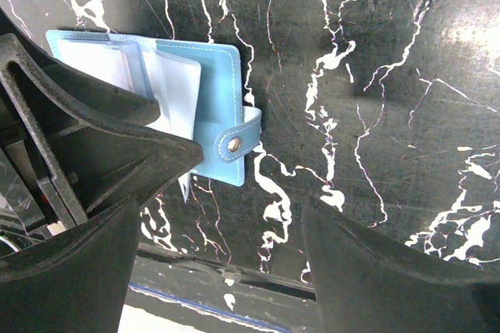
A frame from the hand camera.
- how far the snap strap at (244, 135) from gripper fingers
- 7.6 cm
